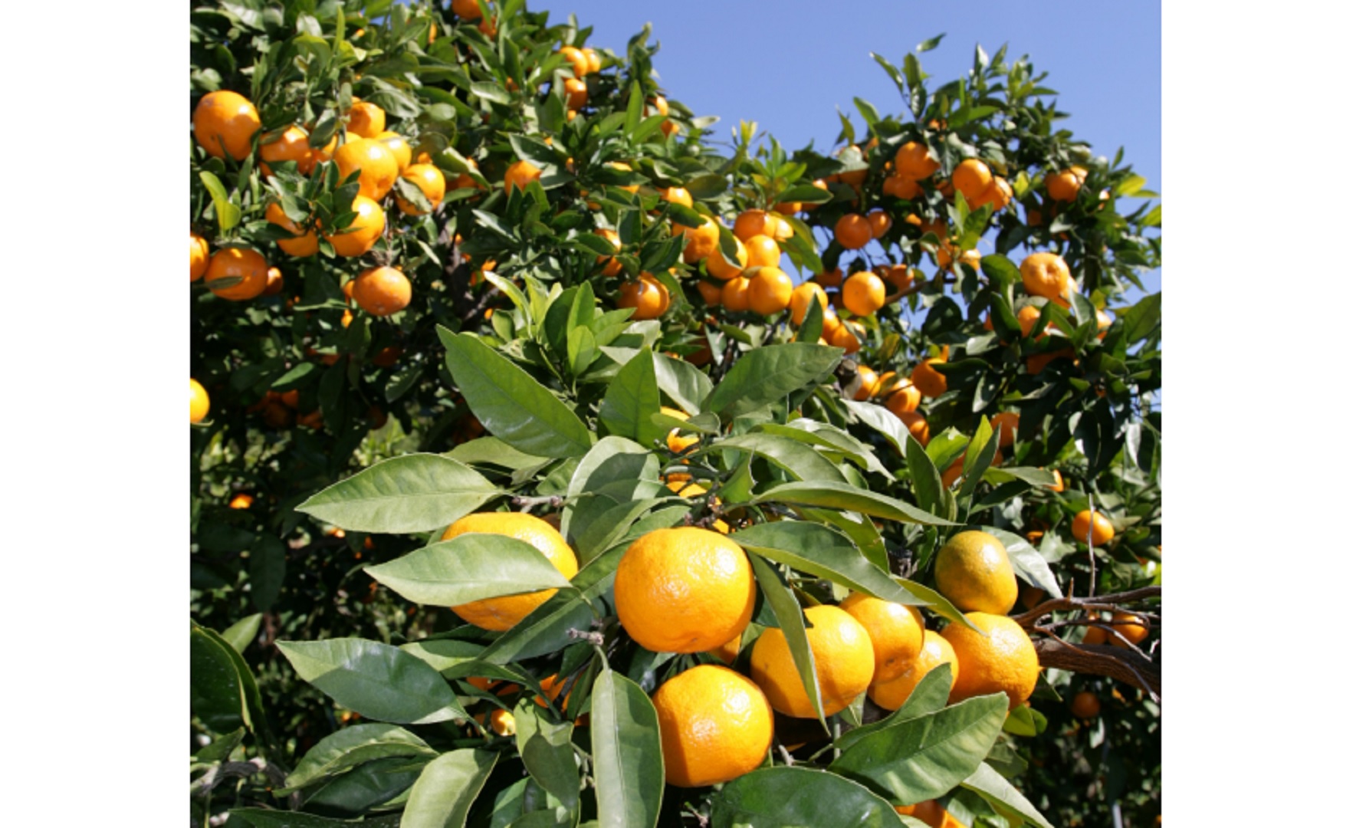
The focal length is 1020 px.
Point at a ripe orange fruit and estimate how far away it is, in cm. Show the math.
Pixel: (684, 590)
Edges: (615, 593), (755, 586)
Apparent size = √((755 − 615)² + (593 − 586)²) = 140 px
Actual size ≈ 6.6 cm
Depth = focal length × actual size / apparent size = 1020 × 6.6 / 140 = 48.1 cm
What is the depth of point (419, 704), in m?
0.52
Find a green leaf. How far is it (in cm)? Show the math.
Pixel: (468, 570)
Edges: (371, 575), (558, 570)
Apparent size = √((558 − 371)² + (575 − 570)²) = 187 px
Actual size ≈ 8.5 cm
Depth = focal length × actual size / apparent size = 1020 × 8.5 / 187 = 46.4 cm
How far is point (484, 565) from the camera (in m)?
0.47
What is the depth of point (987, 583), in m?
0.67
